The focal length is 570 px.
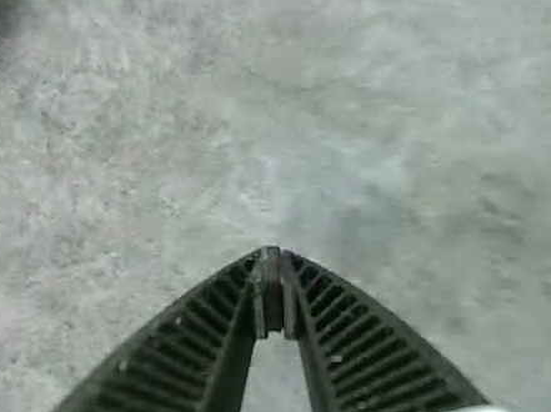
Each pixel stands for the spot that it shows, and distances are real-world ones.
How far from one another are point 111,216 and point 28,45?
0.048m

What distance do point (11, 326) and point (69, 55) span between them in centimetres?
7.3

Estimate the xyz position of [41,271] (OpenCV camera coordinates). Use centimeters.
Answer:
(-6.1, 1.7, 15.6)

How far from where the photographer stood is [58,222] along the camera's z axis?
0.153 m

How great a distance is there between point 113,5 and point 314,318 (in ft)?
0.306

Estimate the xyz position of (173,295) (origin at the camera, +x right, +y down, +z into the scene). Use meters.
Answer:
(-0.027, 0.024, 0.156)

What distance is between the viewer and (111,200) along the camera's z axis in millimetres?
151

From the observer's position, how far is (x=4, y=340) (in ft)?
0.523

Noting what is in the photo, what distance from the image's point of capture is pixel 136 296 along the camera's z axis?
156 mm

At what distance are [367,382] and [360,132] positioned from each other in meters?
0.074

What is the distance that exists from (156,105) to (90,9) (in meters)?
0.028

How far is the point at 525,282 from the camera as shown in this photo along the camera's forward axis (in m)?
0.153

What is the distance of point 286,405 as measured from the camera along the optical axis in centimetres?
16.0

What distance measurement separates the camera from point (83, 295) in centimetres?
15.6

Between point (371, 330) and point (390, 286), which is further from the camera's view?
point (390, 286)

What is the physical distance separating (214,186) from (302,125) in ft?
0.093

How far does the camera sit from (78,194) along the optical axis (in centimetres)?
15.1

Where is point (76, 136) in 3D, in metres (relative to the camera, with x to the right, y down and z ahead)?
(-0.051, -0.018, 0.149)

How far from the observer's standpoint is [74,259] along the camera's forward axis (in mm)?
155

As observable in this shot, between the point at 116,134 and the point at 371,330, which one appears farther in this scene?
the point at 116,134

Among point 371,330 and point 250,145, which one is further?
point 250,145
